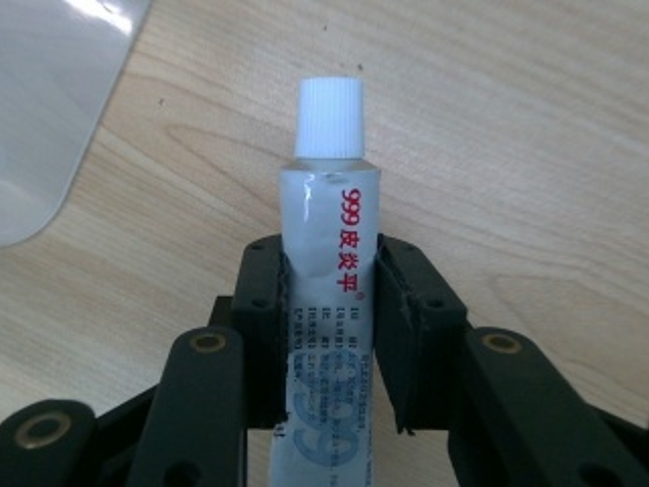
**Find the distance between the spot at column 278, row 76 and the white-capped ointment tube seen at column 329, row 214. In m, please.**
I get 0.067 meters.

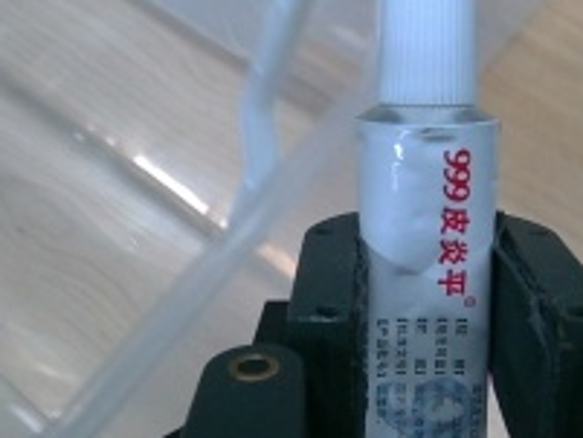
**Find the distance between the spot at column 218, row 76 and the slim white tube seen at column 424, row 256. In m, please.**
I get 0.231 meters.

